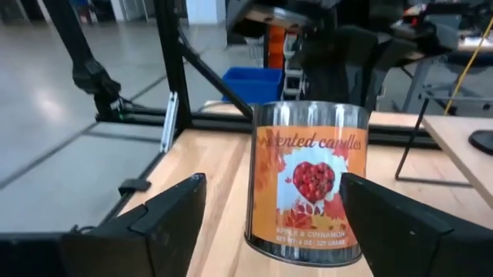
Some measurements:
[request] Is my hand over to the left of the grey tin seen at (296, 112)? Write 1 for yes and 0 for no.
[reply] 1
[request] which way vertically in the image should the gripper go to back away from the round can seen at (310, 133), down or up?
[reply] Down
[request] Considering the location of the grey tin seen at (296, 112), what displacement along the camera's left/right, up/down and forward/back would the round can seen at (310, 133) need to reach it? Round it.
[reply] Left: 1 cm, then up: 1 cm, then forward: 0 cm
